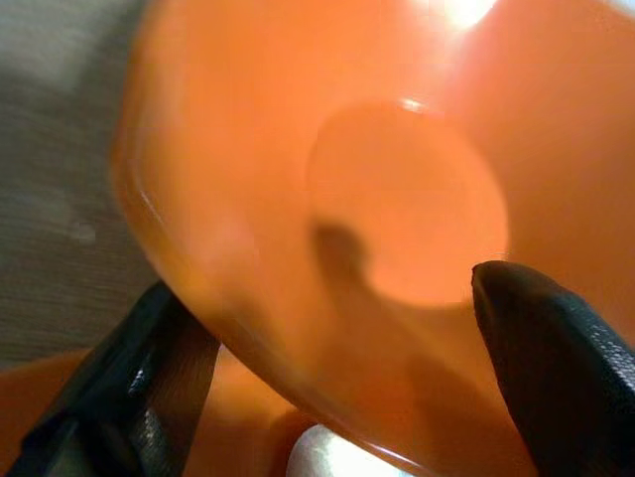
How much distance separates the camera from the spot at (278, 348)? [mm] Depth: 72mm.
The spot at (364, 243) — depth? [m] Somewhere near 0.139m.
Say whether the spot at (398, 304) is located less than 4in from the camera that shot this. No.
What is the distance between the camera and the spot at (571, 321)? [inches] The depth is 2.7in.
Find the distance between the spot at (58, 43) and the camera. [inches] Around 6.5in.
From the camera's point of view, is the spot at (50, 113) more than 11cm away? Yes.
